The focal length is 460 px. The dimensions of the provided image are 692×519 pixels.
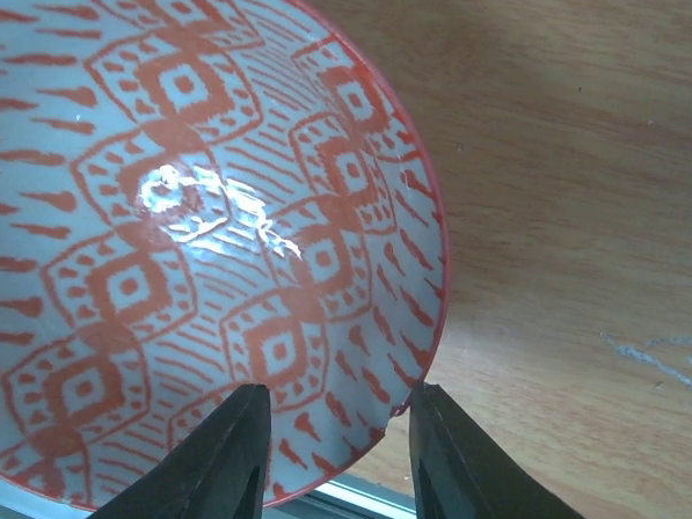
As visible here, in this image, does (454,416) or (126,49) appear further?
(126,49)

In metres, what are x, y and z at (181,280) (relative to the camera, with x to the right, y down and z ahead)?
(-0.052, 0.007, 0.144)

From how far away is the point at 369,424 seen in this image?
11.9 cm

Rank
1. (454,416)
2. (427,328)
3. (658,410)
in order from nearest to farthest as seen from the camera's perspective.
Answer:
1. (454,416)
2. (427,328)
3. (658,410)

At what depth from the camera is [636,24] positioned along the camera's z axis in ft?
0.368

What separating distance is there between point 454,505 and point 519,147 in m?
0.094

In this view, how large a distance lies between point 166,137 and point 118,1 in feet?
0.119

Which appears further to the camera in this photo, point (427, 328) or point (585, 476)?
point (585, 476)

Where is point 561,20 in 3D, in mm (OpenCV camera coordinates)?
(55, -61, 114)

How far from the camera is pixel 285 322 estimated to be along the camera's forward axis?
0.462ft

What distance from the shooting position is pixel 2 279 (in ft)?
0.429

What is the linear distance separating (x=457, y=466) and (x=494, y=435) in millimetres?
95

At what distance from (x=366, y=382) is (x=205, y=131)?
0.085 metres

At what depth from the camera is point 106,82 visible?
0.126 meters

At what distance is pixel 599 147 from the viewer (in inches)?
4.75

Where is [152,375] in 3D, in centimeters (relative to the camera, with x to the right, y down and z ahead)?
(-6.2, 3.7, 14.5)

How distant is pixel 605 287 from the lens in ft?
0.426

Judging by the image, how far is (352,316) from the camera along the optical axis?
132 mm

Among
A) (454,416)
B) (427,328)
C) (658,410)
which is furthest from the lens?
(658,410)

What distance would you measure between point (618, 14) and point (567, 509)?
116mm

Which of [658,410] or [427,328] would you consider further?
[658,410]

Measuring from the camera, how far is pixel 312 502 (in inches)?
6.55

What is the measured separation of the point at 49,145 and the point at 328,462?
0.120m
